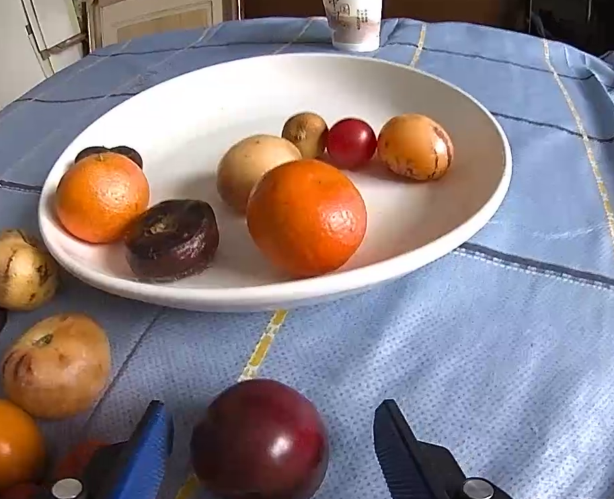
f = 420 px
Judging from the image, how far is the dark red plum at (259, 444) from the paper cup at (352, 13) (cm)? It comes to 42.5 cm.
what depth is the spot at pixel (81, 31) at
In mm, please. About 1312 mm.
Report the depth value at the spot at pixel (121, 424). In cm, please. Roughly 13.4 cm.
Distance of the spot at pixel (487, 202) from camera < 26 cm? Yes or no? yes
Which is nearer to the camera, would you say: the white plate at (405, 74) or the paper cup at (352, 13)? That's the white plate.
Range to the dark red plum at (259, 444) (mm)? I'd estimate 96 mm.
